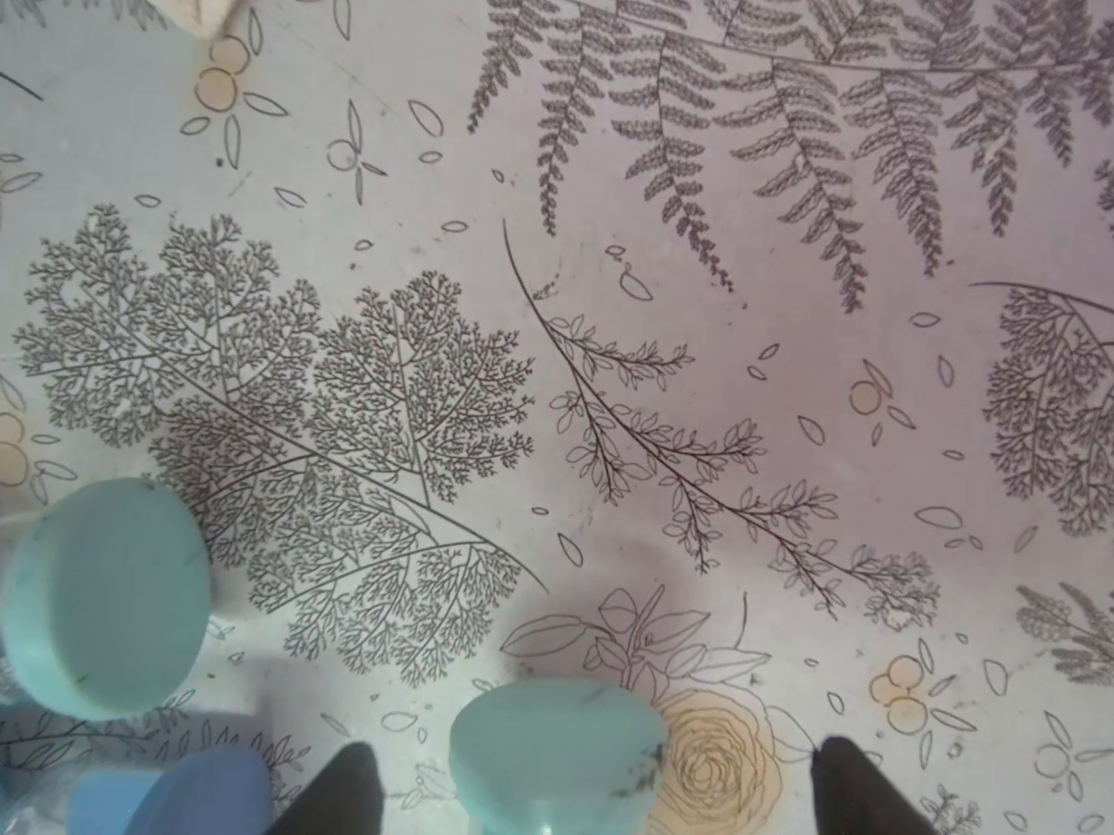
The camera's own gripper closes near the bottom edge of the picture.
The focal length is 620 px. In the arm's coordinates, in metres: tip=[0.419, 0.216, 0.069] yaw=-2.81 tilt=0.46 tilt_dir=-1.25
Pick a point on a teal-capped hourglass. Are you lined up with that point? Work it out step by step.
Teal-capped hourglass: at (588, 796)
Going straight down, the gripper lands at: (594, 654)
Offset right in the image ≈ -0.001 m
Offset up in the image ≈ -0.011 m
Image right, in the arm's axes = (cos(yaw), sin(yaw)) = (cos(-2.81), sin(-2.81)) = (-0.946, -0.326)
Image up, in the arm's axes = (-sin(yaw), cos(yaw)) = (0.326, -0.946)
Move = offset right * image right + offset up * image up = -0.001 * (-0.946, -0.326) + (-0.011) * (0.326, -0.946) = (-0.003, 0.011) m
New position = tip + move = (0.419, 0.216) + (-0.003, 0.011) = (0.416, 0.227) m
Length of the move = sqrt((-0.003)^2 + 0.011^2) = 0.011 m
Lined up (within 0.02 m)? 0.011 < 0.02, so yes
